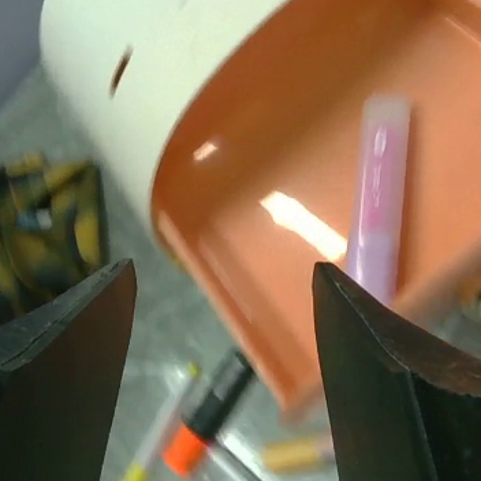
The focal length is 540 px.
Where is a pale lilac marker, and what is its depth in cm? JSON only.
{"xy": [376, 219], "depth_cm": 24.5}
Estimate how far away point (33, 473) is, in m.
0.080
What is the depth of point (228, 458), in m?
0.421
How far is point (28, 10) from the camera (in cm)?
70.1
